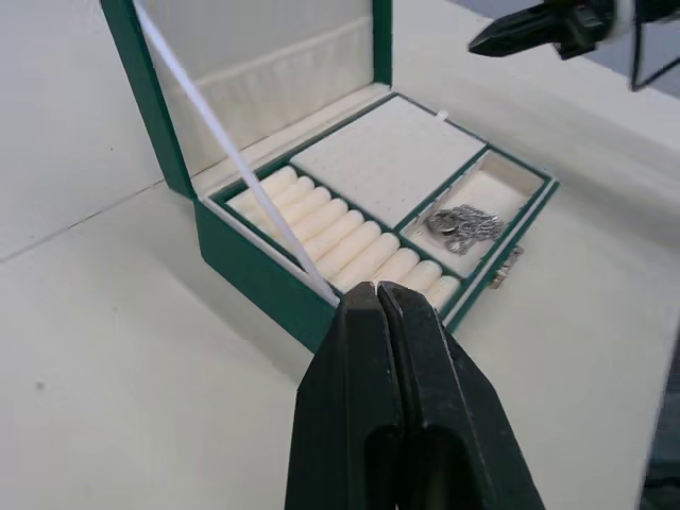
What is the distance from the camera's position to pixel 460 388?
6.3 cm

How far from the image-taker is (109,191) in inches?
12.77

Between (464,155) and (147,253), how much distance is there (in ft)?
0.827

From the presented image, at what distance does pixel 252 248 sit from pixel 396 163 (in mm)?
132

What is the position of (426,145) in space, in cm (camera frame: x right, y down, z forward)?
(7.0, -8.7, 33.2)

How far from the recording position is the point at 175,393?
9.38 inches

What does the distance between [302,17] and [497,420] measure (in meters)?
0.302

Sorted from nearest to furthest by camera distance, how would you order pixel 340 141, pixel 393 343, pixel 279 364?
pixel 393 343 < pixel 279 364 < pixel 340 141

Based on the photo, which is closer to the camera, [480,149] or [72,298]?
[72,298]

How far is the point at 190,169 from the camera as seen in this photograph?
25.8cm

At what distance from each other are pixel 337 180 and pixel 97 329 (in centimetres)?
18.0

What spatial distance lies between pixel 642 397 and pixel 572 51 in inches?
10.72

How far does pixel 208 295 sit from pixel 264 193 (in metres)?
0.103

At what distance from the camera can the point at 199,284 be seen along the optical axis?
285mm

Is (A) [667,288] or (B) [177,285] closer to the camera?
(B) [177,285]

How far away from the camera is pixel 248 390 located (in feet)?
0.805

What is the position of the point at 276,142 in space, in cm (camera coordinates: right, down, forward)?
(-4.6, -8.2, 30.5)

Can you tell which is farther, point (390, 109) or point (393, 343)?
point (390, 109)

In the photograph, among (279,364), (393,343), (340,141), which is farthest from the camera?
(340,141)

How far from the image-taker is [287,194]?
0.898ft

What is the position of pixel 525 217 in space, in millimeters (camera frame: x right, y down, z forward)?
(132, -27, 295)

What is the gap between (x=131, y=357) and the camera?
24.6cm

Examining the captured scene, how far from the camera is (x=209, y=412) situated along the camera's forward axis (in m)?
0.235
